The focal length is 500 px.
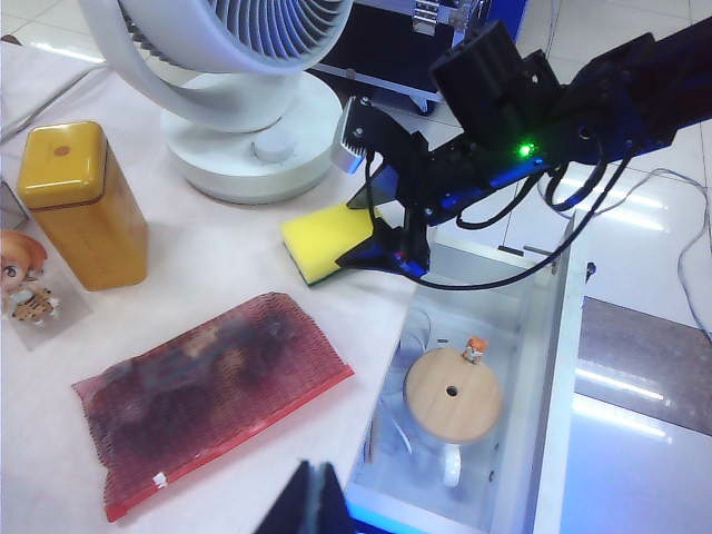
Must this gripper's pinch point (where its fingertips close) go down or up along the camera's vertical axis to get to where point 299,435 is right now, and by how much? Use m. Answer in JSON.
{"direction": "down", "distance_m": 0.099}

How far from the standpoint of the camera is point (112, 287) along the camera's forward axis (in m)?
0.494

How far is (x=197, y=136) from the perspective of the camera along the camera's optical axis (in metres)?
0.553

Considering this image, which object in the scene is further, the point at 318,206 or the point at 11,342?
the point at 318,206

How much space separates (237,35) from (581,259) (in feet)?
1.397

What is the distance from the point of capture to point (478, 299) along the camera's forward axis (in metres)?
0.693

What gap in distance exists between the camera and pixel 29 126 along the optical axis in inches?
24.99

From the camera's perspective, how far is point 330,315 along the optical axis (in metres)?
0.486

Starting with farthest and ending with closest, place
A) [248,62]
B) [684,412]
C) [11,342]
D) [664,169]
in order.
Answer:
[664,169] → [684,412] → [11,342] → [248,62]

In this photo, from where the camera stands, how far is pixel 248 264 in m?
0.520

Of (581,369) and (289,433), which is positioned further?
(581,369)

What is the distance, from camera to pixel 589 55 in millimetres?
2214

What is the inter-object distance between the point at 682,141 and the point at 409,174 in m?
1.871

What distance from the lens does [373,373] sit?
45.2cm

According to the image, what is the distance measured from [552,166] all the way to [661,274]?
4.400ft

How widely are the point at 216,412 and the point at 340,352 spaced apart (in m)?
0.119

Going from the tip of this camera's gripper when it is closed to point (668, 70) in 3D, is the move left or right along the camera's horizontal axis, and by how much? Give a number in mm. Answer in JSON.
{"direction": "right", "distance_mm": 189}

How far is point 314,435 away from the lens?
0.416 m

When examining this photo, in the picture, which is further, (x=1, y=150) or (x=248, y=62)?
(x=1, y=150)

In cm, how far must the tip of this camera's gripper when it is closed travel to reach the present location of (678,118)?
32.4

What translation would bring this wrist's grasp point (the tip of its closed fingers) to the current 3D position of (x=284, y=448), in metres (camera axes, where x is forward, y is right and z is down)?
(0.314, -0.056, 0.108)

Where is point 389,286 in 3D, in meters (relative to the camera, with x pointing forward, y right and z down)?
(0.509, 0.025, 0.018)

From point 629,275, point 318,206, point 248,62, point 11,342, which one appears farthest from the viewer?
point 629,275

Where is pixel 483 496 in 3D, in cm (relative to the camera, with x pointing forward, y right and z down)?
(53.6, 12.4, 24.1)

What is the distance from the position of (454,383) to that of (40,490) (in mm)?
380

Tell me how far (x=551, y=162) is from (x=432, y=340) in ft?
1.060

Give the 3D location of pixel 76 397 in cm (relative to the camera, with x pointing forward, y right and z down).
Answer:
(42.9, -24.4, 10.9)
